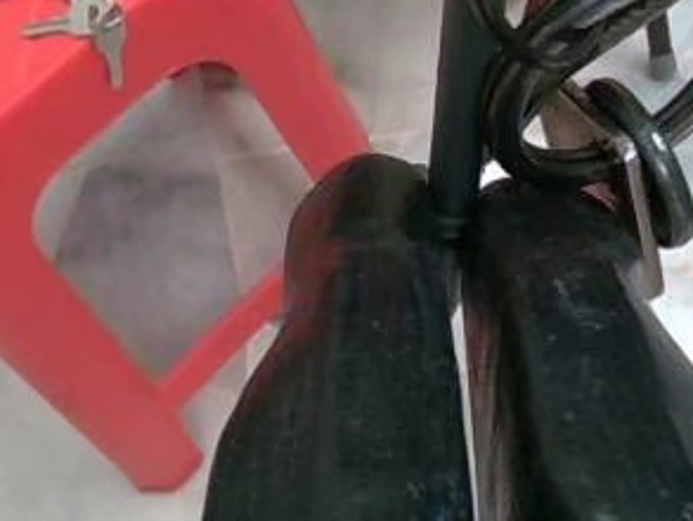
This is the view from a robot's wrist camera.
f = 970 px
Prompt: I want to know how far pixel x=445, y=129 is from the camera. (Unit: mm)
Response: approx. 87 millimeters

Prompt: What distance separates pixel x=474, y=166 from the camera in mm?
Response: approx. 86 millimeters

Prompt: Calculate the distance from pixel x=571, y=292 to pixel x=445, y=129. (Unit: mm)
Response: approx. 23 millimeters

